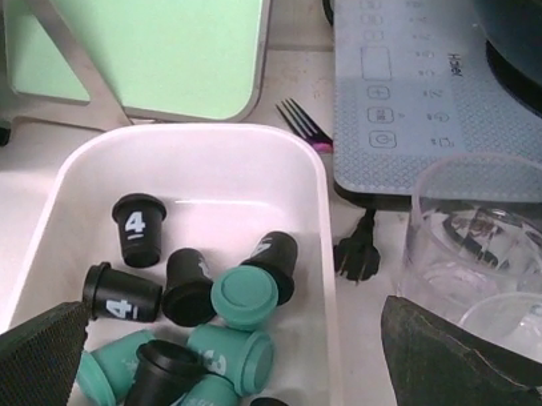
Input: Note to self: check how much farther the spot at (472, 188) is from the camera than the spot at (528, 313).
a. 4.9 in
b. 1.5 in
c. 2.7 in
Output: c
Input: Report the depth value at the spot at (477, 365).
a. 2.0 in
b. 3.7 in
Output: b
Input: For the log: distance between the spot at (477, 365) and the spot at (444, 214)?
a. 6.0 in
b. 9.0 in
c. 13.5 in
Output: b
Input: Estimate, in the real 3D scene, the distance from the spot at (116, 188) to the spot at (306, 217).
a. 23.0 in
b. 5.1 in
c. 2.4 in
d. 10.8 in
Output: b
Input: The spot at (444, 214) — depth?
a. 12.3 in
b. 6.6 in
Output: a
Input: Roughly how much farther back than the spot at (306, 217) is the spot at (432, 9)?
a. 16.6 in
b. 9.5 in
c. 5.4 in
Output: c
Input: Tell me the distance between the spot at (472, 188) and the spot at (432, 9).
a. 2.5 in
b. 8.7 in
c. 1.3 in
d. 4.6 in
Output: b
